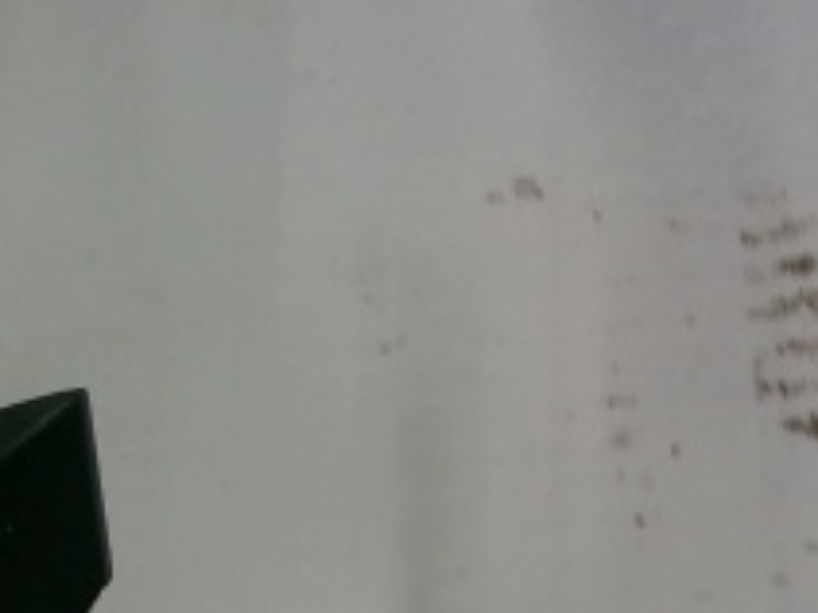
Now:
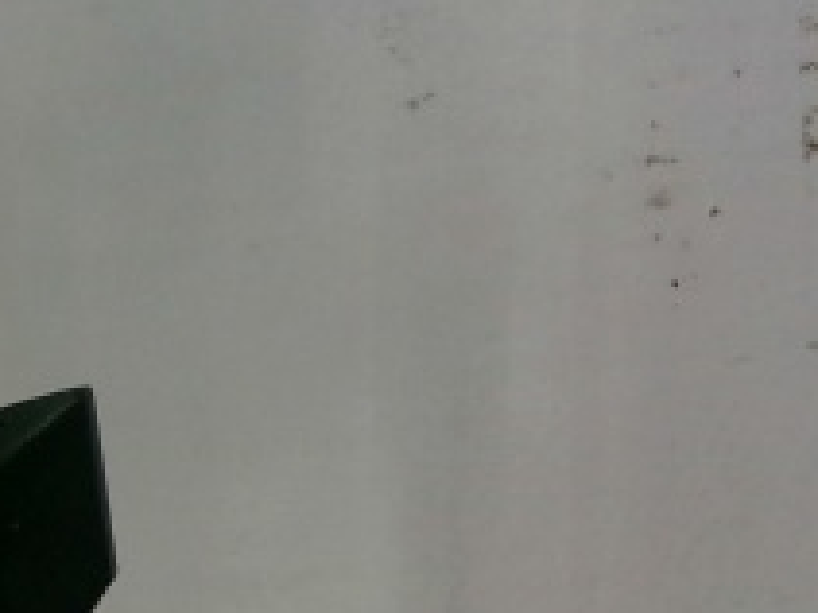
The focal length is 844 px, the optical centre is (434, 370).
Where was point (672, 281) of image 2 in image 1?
[637, 520]
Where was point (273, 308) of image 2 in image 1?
[245, 546]
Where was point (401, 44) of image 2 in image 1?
[375, 293]
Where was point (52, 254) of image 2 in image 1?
hidden
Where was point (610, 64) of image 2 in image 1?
[571, 311]
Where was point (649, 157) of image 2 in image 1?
[610, 398]
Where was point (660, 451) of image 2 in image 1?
out of view
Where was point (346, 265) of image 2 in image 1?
[319, 503]
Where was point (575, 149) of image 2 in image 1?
[540, 391]
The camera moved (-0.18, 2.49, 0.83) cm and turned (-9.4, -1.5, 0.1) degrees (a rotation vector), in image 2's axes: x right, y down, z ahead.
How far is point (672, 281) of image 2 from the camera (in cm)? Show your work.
In image 1: (637, 520)
Lens distortion: small
With the camera's turn undone = (637, 520) rotated by (9.4, 1.5, -0.1) degrees = (657, 380)
Shift in y = 380 - 281 = 99 px
Pixels from centre = 380 - 370 = 10 px
Depth = (focal length × move down - pixels from centre × move ahead) / shift = (844 × 2.49 - 10 × 0.83) / 99 = (2101.56 - 8.3) / 99 = 2093.26 / 99 = 21.1 cm
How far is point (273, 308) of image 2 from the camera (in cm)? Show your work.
In image 1: (245, 546)
Lens distortion: small
With the camera's turn undone = (245, 546) rotated by (9.4, 1.5, -0.1) degrees = (272, 405)
Shift in y = 405 - 308 = 97 px
Pixels from centre = 405 - 370 = 35 px
Depth = (focal length × move down - pixels from centre × move ahead) / shift = (844 × 2.49 - 35 × 0.83) / 97 = (2101.56 - 29.05) / 97 = 2072.51 / 97 = 21.4 cm
